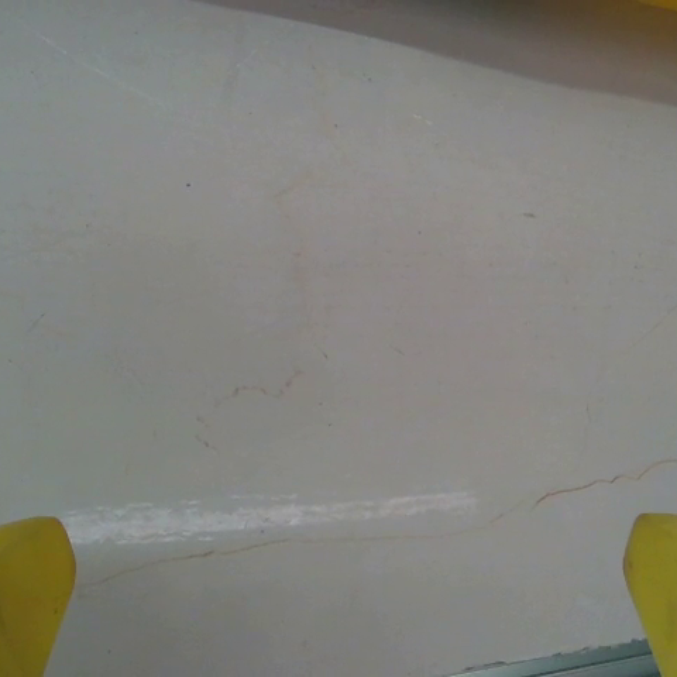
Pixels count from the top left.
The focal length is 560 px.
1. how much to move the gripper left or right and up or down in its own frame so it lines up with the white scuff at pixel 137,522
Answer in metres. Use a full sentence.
Aligning the claw with the white scuff at pixel 137,522 in the end effector's frame takes 0.060 metres left and 0.046 metres down.
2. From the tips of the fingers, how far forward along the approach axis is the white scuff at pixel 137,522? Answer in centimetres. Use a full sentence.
In the gripper's forward direction, the gap from the tips to the white scuff at pixel 137,522 measures 5.2 centimetres.
